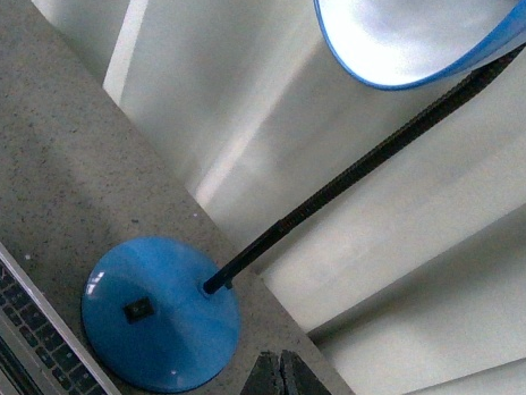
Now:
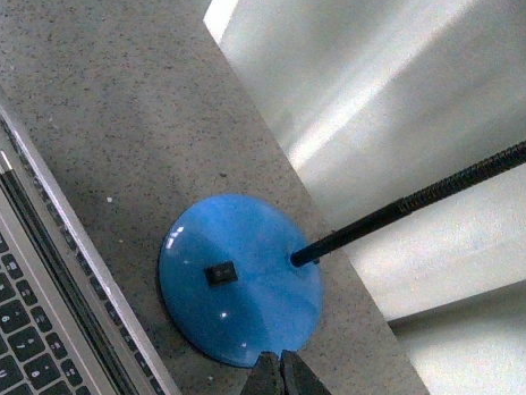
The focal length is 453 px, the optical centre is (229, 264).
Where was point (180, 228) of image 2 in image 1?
[100, 274]
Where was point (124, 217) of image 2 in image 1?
[43, 271]
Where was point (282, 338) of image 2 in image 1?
[208, 362]
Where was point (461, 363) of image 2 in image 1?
[372, 358]
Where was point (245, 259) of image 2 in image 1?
[161, 294]
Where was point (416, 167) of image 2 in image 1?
[302, 192]
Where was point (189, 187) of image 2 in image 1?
[104, 236]
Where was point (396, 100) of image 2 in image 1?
[271, 138]
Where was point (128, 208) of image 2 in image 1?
[47, 262]
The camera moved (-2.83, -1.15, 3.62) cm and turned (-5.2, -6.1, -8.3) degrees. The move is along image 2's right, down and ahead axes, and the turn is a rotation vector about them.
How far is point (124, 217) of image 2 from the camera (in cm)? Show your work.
In image 1: (43, 271)
Lens distortion: small
Corrected for the turn = (43, 271) rotated by (5.2, 6.1, 8.3) degrees = (100, 208)
Disparity in x = 100 - 124 = -24 px
Pixels from centre = 100 - 229 = -129 px
Depth = (focal length × move right - pixels from centre × move ahead) / disparity = (453 × (-2.83) - (-129) × 3.62) / (-24) = (-1281.99 - (-466.98)) / (-24) = -815.01 / (-24) = 34.0 cm
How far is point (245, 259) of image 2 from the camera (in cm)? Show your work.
In image 1: (161, 294)
Lens distortion: small
Corrected for the turn = (161, 294) rotated by (5.2, 6.1, 8.3) degrees = (209, 246)
Disparity in x = 209 - 245 = -36 px
Pixels from centre = 209 - 229 = -20 px
Depth = (focal length × move right - pixels from centre × move ahead) / disparity = (453 × (-2.83) - (-20) × 3.62) / (-36) = (-1281.99 - (-72.4)) / (-36) = -1209.59 / (-36) = 33.6 cm
